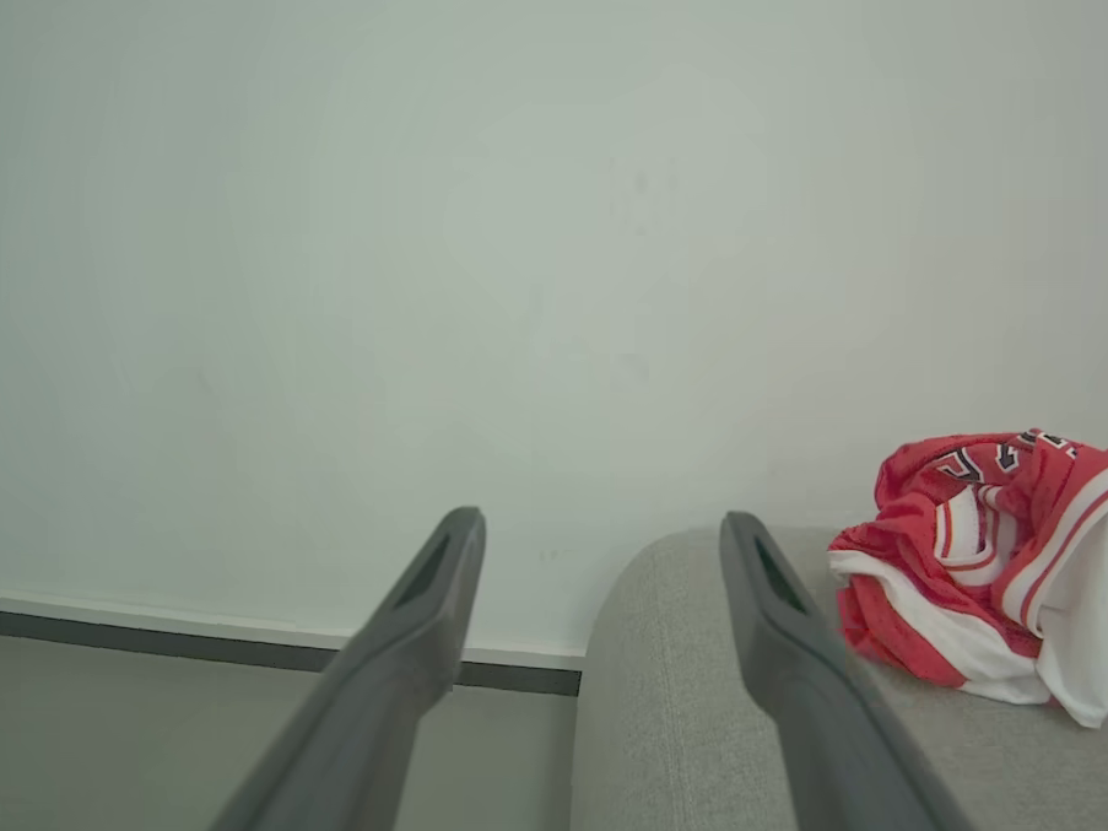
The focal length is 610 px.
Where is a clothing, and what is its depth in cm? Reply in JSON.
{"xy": [1001, 566], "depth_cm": 31.5}
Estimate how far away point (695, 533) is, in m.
0.492
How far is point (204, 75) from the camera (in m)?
0.473
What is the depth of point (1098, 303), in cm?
54.4
